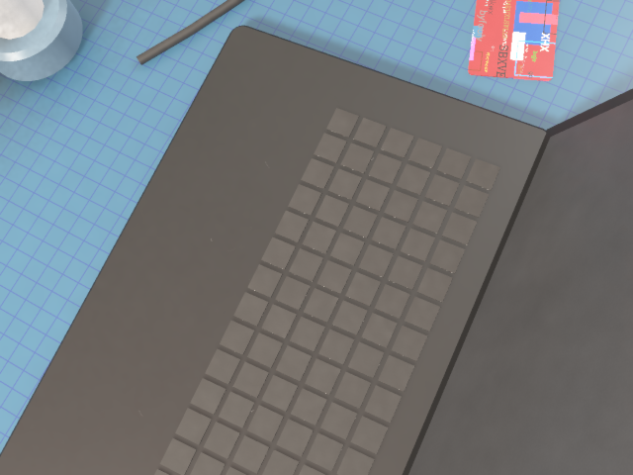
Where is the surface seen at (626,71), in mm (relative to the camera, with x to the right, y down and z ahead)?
(198, -106, 527)

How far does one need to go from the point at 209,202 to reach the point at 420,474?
211 mm

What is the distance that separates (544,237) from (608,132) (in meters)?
0.064

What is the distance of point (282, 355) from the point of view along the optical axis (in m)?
0.486

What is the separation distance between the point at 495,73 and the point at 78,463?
354 millimetres

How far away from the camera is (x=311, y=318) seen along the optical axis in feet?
1.610

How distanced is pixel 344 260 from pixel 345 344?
51 mm

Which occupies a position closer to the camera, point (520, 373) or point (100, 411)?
point (520, 373)

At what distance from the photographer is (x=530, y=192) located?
48.4 centimetres

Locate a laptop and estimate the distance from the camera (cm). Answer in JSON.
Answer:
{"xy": [354, 290], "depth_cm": 49.2}

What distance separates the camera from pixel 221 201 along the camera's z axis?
20.57 inches

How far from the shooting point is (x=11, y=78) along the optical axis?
587 millimetres

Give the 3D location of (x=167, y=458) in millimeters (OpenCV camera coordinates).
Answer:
(-86, 127, 475)

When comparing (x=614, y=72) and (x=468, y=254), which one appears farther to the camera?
(x=614, y=72)

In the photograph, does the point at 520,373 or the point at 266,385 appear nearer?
the point at 520,373

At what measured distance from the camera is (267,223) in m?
0.514

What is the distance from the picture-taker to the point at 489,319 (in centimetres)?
45.1

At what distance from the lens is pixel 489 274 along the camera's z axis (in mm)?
482
